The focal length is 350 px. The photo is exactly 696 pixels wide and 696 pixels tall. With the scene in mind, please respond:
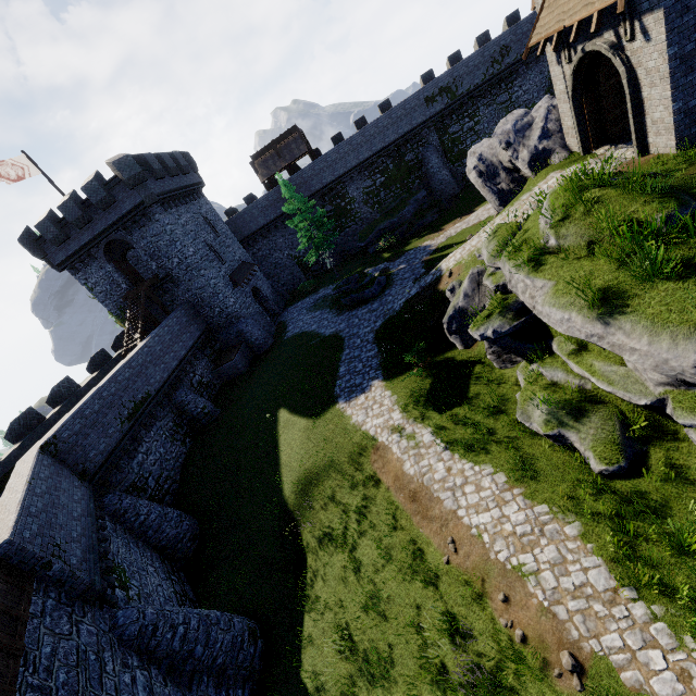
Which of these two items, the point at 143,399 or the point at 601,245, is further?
the point at 143,399

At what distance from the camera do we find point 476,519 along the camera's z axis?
9758 mm

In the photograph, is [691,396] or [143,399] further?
[143,399]

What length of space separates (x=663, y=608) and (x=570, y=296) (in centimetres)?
644

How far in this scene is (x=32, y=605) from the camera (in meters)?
8.29

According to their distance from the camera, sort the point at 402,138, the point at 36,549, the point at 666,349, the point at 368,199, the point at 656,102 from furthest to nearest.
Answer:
the point at 368,199 → the point at 402,138 → the point at 656,102 → the point at 36,549 → the point at 666,349

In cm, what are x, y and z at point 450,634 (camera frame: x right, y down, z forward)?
(262, 731, 888)

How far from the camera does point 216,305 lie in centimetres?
2973

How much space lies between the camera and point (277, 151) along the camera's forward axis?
36.6m

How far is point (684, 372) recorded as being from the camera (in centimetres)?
630

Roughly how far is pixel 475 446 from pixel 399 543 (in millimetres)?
4068

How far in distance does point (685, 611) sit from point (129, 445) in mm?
22625

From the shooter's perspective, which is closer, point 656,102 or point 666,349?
point 666,349

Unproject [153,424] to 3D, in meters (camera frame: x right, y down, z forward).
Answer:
(-12.00, 4.74, 21.52)

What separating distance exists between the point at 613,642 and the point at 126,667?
11.3 m

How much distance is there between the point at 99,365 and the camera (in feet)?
79.9

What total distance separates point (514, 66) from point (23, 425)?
4694 centimetres

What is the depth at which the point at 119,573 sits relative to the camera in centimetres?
1266

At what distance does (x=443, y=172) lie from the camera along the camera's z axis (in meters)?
36.1

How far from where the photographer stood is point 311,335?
2683 centimetres

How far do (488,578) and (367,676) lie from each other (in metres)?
4.70

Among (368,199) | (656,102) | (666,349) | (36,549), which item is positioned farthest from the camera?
(368,199)

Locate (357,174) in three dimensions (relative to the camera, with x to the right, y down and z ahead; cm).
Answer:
(99, -1863, 3738)
